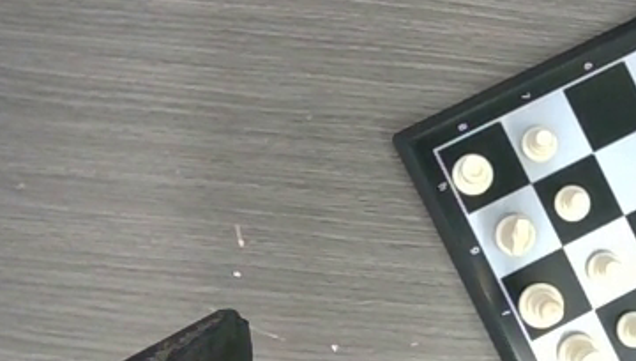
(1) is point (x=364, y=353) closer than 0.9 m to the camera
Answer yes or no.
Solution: yes
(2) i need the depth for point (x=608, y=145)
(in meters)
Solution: 0.328 m
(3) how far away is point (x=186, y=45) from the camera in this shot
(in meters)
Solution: 0.376 m
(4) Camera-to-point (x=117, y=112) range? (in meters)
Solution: 0.378 m
